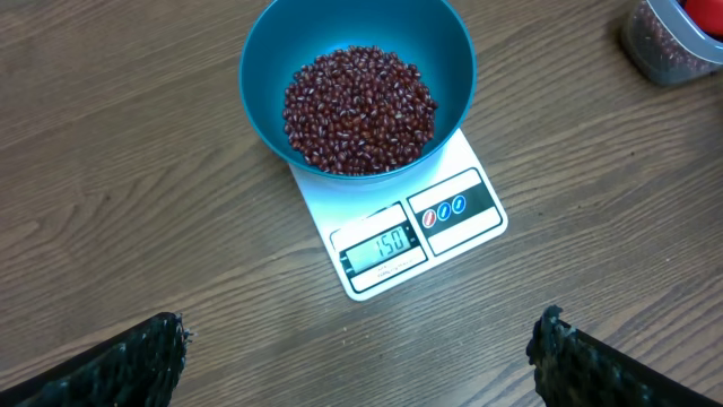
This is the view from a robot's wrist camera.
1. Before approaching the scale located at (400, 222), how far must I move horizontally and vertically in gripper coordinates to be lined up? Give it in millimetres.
Right 32 millimetres / down 80 millimetres.
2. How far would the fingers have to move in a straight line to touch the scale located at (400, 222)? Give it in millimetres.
222 millimetres.
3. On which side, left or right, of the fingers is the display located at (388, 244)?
Right.
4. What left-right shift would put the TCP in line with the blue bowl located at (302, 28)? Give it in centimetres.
Left 5.0 centimetres.
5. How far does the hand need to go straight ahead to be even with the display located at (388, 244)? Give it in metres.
0.194 metres.
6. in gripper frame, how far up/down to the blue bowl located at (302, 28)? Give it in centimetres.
Up 6.9 centimetres.
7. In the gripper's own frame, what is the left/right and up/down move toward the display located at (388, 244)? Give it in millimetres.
Right 22 millimetres / down 96 millimetres.
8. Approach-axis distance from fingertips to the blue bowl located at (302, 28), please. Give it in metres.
0.266 metres.
